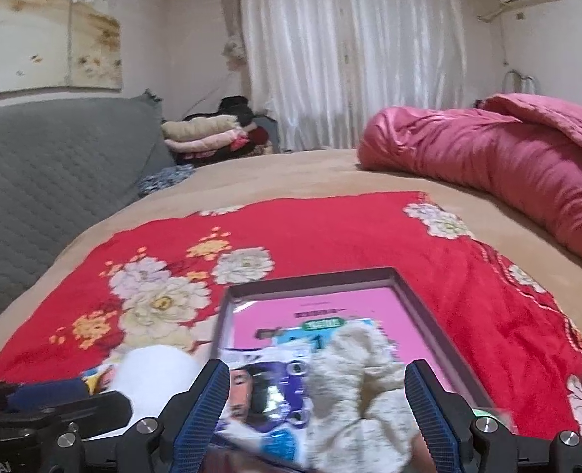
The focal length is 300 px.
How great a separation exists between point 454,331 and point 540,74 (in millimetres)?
3107

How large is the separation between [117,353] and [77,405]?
277 mm

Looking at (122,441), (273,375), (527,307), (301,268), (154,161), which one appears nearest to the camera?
(122,441)

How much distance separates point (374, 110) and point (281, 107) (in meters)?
0.880

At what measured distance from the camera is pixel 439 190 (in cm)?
84.9

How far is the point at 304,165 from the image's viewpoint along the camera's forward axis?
136.4 cm

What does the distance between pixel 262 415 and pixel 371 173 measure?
1066 millimetres

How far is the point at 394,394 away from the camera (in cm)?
15.8

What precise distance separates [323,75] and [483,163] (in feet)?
7.454

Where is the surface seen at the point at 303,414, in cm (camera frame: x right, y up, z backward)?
(0.6, -11.0, -16.6)

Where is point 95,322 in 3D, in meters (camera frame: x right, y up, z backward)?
(-0.316, -0.122, -0.400)

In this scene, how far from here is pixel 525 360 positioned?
22.7 cm

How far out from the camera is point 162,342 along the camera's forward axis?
0.342 metres

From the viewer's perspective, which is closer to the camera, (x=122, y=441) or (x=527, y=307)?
(x=122, y=441)

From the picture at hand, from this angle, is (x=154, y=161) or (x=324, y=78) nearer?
(x=154, y=161)

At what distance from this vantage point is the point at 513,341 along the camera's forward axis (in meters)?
0.264

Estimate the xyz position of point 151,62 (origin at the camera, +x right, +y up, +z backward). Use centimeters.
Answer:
(-120.6, 152.8, -210.6)

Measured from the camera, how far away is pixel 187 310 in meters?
0.404

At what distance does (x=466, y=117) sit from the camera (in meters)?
0.931

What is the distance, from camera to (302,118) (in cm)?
274.2

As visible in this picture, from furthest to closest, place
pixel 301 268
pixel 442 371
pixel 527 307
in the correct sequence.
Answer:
pixel 301 268 > pixel 527 307 > pixel 442 371

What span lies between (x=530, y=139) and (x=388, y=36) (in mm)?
2553

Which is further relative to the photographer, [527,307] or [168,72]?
[168,72]
